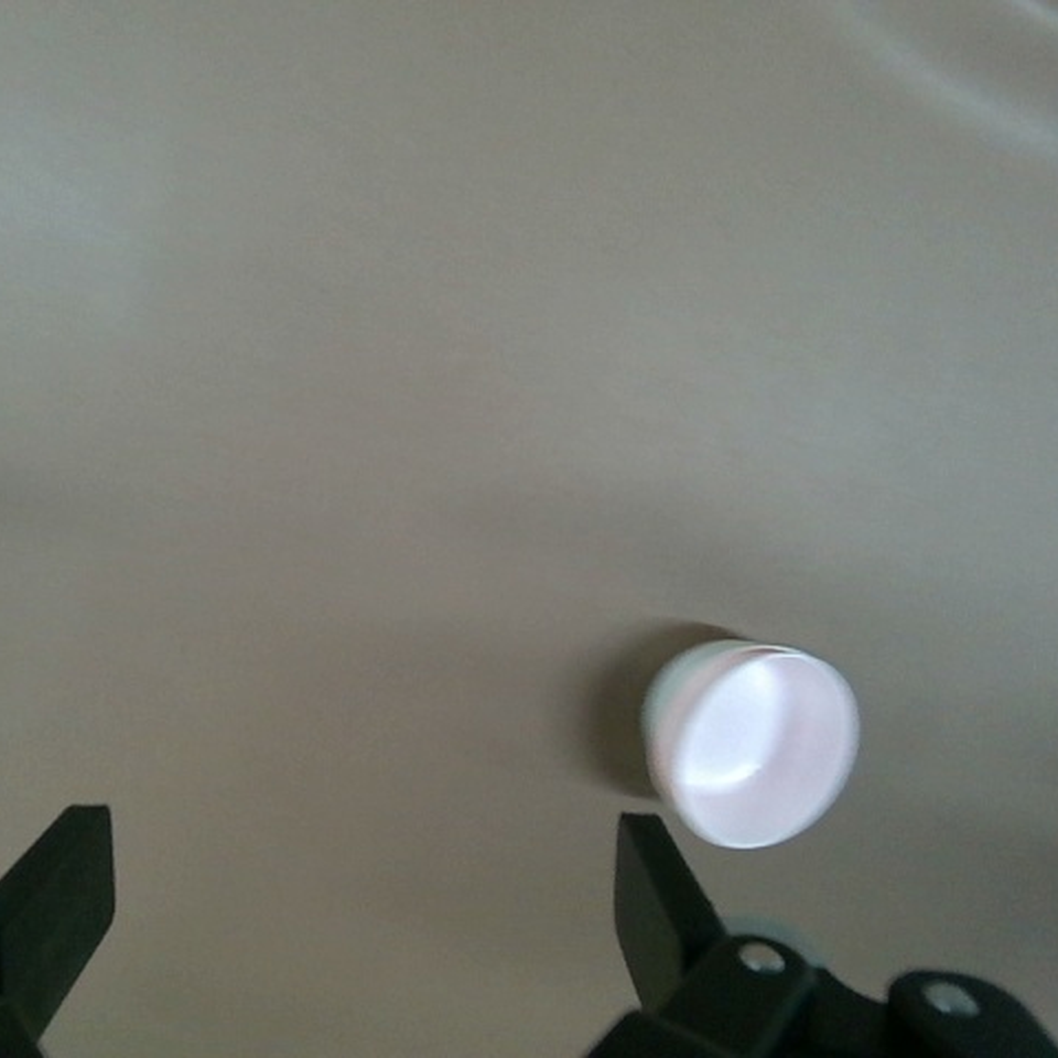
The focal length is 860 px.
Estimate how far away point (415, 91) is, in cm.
45.4
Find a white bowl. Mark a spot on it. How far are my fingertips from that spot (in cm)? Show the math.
Where the fingertips would meet: at (365, 861), depth ≈ 16.4 cm
White bowl: at (748, 721), depth ≈ 48.8 cm
Ahead = object depth − fingertip depth = 48.8 − 16.4 = 32.4 cm
Right of the fingertips ≈ 19.9 cm
Down from the fingertips ≈ 4.3 cm
Distance = √(ahead² + right² + down²) = √(32.4² + 19.9² + 4.3²) = 38.3 cm
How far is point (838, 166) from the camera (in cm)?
48.0
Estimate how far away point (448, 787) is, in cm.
52.8
